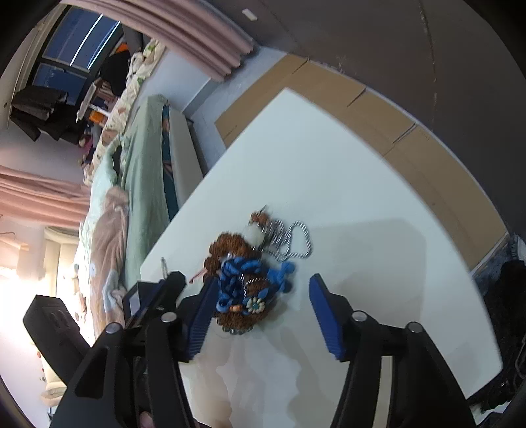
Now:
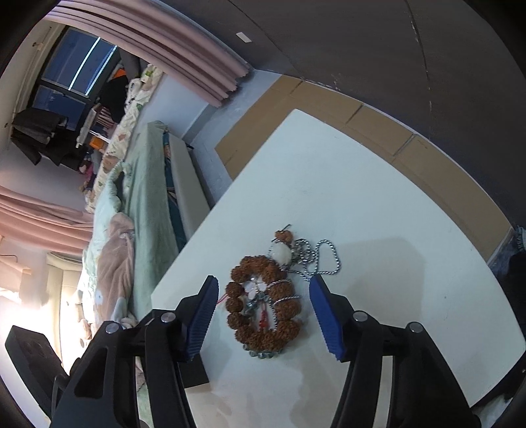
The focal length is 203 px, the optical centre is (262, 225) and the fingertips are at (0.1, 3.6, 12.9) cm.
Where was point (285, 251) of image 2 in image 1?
[257, 233]
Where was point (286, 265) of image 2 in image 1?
[258, 246]
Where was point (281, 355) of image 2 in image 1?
[251, 333]
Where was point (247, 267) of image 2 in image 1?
[223, 245]
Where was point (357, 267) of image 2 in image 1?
[331, 252]
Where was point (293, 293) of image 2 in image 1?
[265, 275]
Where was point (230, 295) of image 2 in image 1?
[208, 269]
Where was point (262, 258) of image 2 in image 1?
[236, 237]
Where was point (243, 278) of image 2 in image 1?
[220, 254]
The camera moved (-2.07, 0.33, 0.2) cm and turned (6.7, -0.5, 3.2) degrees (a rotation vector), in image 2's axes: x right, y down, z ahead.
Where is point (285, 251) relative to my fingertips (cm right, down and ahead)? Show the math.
In image 1: (257, 233)
Lens distortion: small
Corrected for the turn = (257, 233) rotated by (-6.7, 0.5, -3.2) degrees = (260, 257)
Shift in x = 260 - 285 = -25 px
Pixels from centre = 260 - 262 = -2 px
Depth = (focal length · move right - pixels from centre · move ahead) / shift = (203 · (-2.07) - (-2) · 0.2) / (-25) = (-420.21 - (-0.4)) / (-25) = -419.81 / (-25) = 16.8 cm
Right of the camera = (x - centre x) · depth / focal length = (285 - 262) · 16.8 / 203 = 1.9 cm
Down from the camera = (y - centre y) · depth / focal length = (251 - 225) · 16.8 / 203 = 2.2 cm
Offset = (right, down, depth) - fingertips = (1.9, 2.2, 16.8) - (0.1, 3.6, 12.9) = (1.8, -1.4, 3.9) cm
Would the fingertips close on that exact spot? no
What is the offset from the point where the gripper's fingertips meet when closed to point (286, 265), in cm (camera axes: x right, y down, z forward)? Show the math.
In image 1: (258, 246)
Lens distortion: small
Corrected for the turn = (258, 246) rotated by (-6.7, 0.5, -3.2) degrees = (262, 271)
Shift in x = 262 - 286 = -24 px
Pixels from centre = 262 - 262 = 0 px
Depth = (focal length · move right - pixels from centre · move ahead) / shift = (203 · (-2.07) - 0 · 0.2) / (-24) = (-420.21 - 0) / (-24) = -420.21 / (-24) = 17.5 cm
Right of the camera = (x - centre x) · depth / focal length = (286 - 262) · 17.5 / 203 = 2.1 cm
Down from the camera = (y - centre y) · depth / focal length = (265 - 225) · 17.5 / 203 = 3.4 cm
Offset = (right, down, depth) - fingertips = (2.1, 3.4, 17.5) - (0.1, 3.6, 12.9) = (2.0, -0.2, 4.6) cm
Would the fingertips close on that exact spot? no
